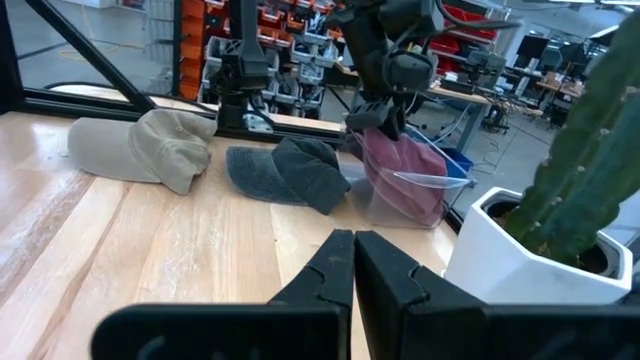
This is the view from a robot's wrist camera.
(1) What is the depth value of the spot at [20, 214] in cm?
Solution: roughly 34.4 cm
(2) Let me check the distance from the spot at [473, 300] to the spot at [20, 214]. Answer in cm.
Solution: roughly 45.0 cm
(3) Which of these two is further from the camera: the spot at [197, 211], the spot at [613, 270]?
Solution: the spot at [197, 211]
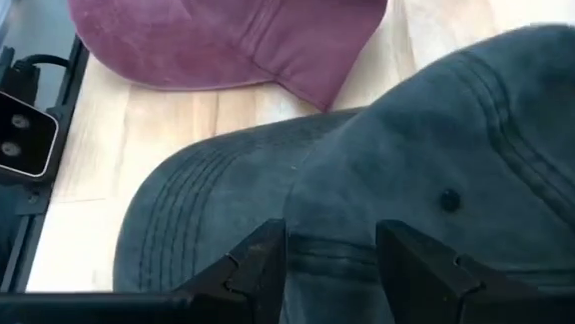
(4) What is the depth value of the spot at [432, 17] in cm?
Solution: roughly 17.8 cm
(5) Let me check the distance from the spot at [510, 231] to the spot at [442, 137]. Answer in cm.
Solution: roughly 4.2 cm
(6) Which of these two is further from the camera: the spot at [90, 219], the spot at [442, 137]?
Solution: the spot at [90, 219]
